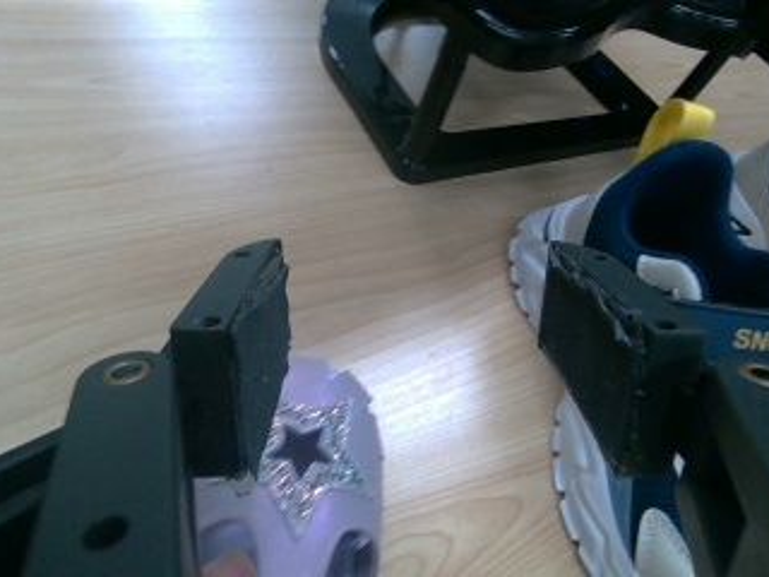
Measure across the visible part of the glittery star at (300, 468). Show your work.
Physical size ~ 2.9 cm
Endpoints: (259, 478), (349, 458)
Size in pixels = sqrt((349 - 259)**2 + (478 - 458)**2) = 92 px
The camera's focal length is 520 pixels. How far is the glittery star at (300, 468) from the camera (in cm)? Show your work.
Depth = focal length * physical size / size in pixels = 520 * 2.9 / 92 = 16.4 cm
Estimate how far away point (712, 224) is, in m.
0.242
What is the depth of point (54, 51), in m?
0.305
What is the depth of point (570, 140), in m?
0.376
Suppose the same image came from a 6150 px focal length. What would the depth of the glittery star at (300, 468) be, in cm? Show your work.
Depth = focal length * physical size / size in pixels = 6150 * 2.9 / 92 = 193.9 cm
